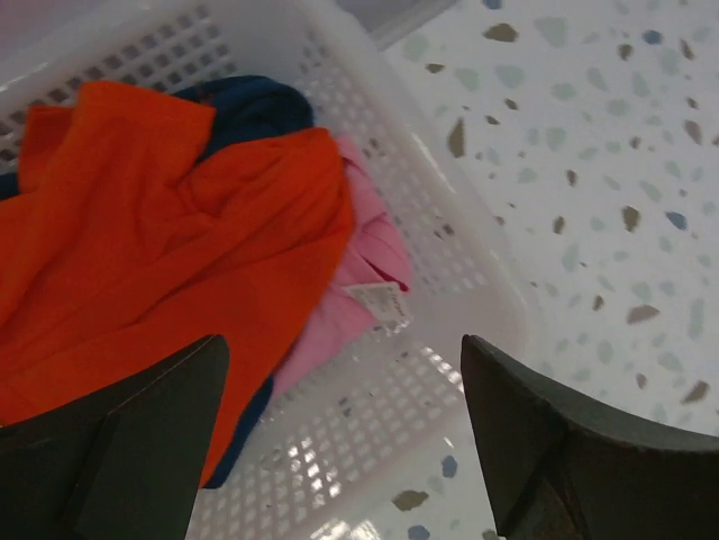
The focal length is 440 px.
Operator: How far away does the spot at pixel 567,401 sit from the point where this was shot? Report lengths in cm.
Robot: About 9.1 centimetres.
Operator: For the log: distance between the spot at pixel 699,117 and the spot at pixel 567,46? Report lengths in cm.
Robot: About 12.0 centimetres.
Operator: Looking at this photo, is the spot at pixel 567,46 or the spot at pixel 38,338 farther from where the picture was taken?
Robot: The spot at pixel 567,46.
Operator: Find the distance between the spot at pixel 699,117 and the camera. Report lengths in cm.
Robot: About 34.3 centimetres.
Operator: Looking at this photo, is the spot at pixel 470,77 farther from the camera than the spot at pixel 240,79? (Y/N)
Robot: Y.
Operator: i need the depth for the spot at pixel 652,245
Report lengths in cm.
Robot: About 33.4 centimetres.
